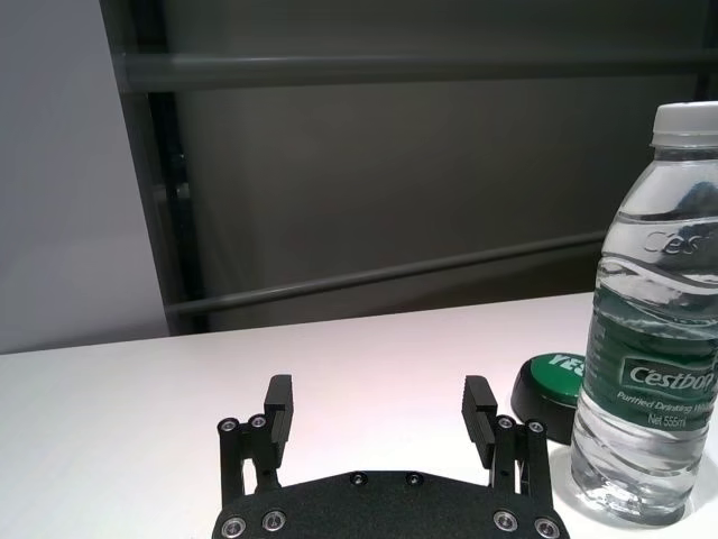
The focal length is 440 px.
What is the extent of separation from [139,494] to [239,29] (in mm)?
744

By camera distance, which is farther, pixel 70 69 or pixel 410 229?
pixel 410 229

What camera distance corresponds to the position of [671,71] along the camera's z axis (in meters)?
0.83

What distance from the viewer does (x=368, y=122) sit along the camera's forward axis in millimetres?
869

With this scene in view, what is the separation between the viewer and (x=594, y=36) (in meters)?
0.95

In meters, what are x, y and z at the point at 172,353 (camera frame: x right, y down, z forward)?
(-0.186, 0.085, 0.445)

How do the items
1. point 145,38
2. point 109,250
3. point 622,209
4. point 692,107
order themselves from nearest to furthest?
1. point 692,107
2. point 622,209
3. point 109,250
4. point 145,38

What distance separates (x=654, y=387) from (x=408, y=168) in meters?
0.76

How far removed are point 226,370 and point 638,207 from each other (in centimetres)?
34.9

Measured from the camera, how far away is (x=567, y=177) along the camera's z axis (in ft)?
3.44

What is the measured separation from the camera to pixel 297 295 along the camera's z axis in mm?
800

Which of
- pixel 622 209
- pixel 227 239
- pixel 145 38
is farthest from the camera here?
pixel 227 239

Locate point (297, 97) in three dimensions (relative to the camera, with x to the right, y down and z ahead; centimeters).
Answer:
(-10.8, -32.1, 81.9)

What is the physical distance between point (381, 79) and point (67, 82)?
39.6 centimetres

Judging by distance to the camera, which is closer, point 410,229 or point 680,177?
point 680,177

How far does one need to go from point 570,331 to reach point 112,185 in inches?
19.49

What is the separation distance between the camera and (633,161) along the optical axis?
108.2 centimetres

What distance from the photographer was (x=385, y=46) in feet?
2.72

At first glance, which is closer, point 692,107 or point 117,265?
point 692,107

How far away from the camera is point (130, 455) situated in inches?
11.96

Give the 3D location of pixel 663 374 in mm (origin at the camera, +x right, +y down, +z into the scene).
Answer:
(150, 51, 211)

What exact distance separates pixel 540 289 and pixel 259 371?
0.91 meters

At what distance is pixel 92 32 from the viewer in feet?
1.36
